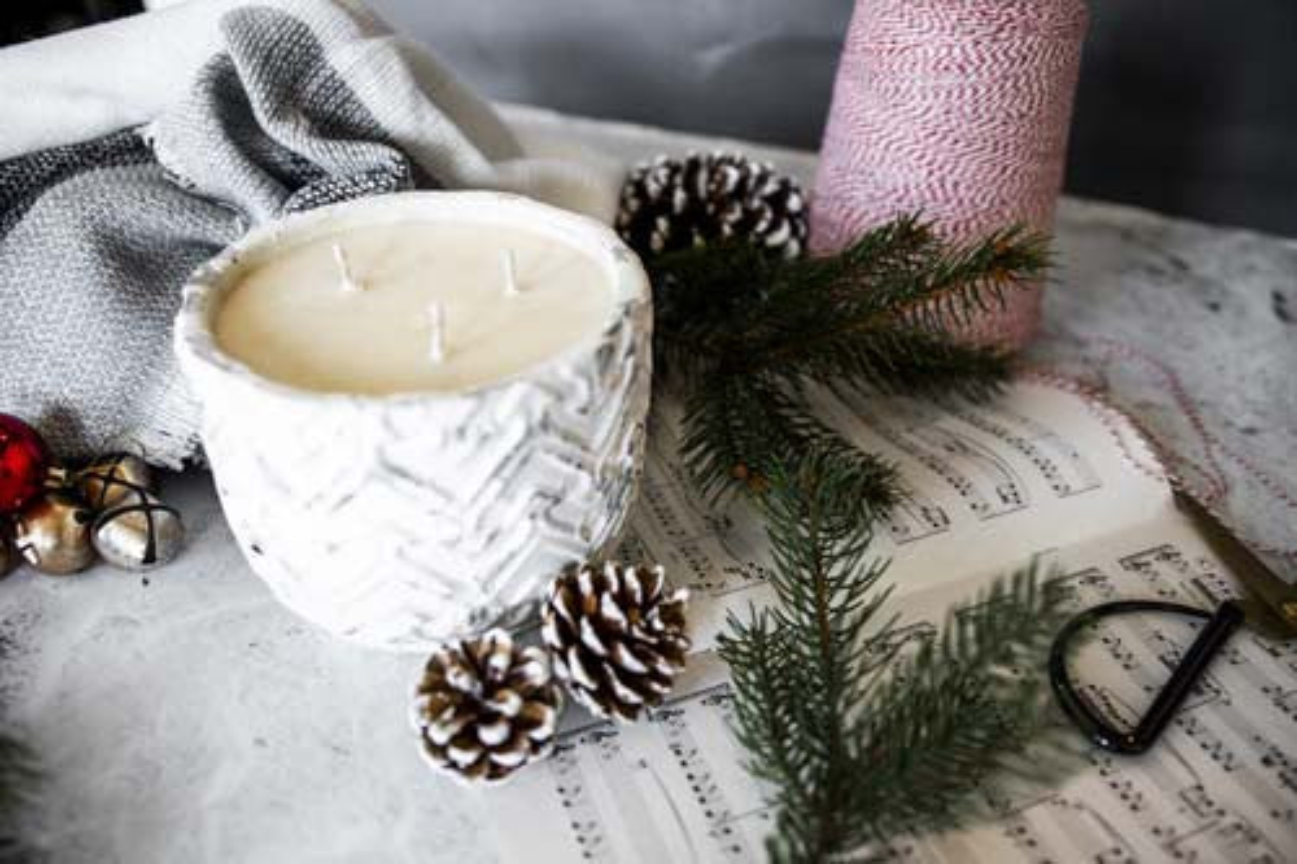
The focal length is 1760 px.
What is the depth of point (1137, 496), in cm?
53.8
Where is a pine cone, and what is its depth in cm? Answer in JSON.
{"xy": [712, 206], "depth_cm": 61.1}
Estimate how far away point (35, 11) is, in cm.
61.3
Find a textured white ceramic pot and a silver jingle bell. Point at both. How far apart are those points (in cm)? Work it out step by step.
Textured white ceramic pot: at (426, 457), depth ≈ 42.4 cm
Silver jingle bell: at (138, 533), depth ≈ 50.8 cm
Difference across the image ≈ 9.6 cm
Depth difference = 50.8 - 42.4 = 8.4 cm
Total distance = sqrt(difference across the image^2 + depth difference^2) = sqrt(9.6^2 + 8.4^2) = 12.8 cm
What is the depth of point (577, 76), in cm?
79.7
